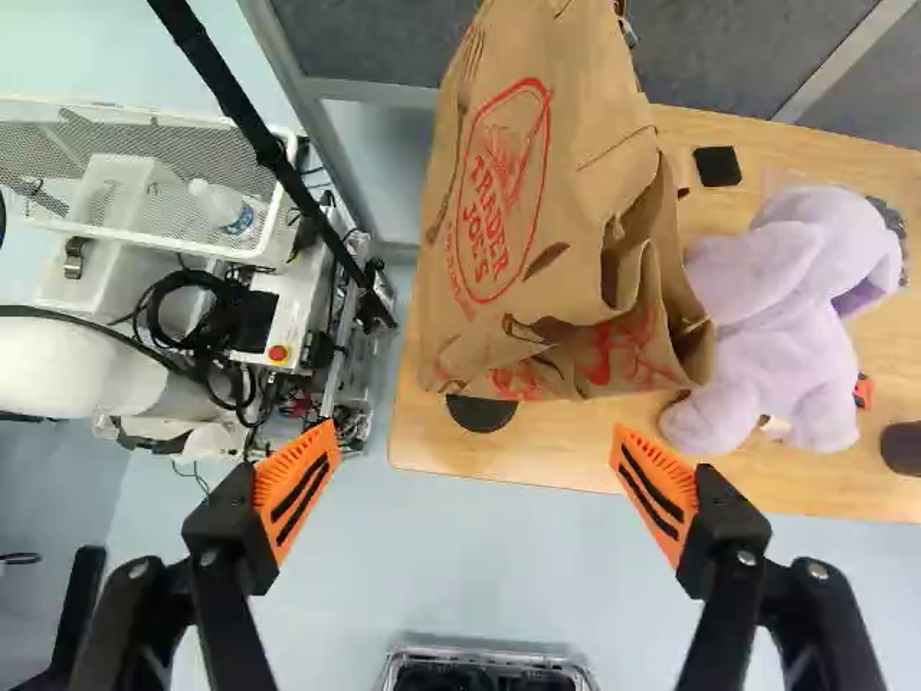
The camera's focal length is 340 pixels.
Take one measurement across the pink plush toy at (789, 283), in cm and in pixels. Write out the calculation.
Actual size ≈ 23.7 cm
Opposite edges: (769, 413), (805, 187)
Apparent size = √((805 − 769)² + (413 − 187)²) = 229 px
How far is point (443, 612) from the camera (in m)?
1.019
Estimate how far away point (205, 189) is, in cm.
49.6
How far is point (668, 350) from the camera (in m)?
0.120
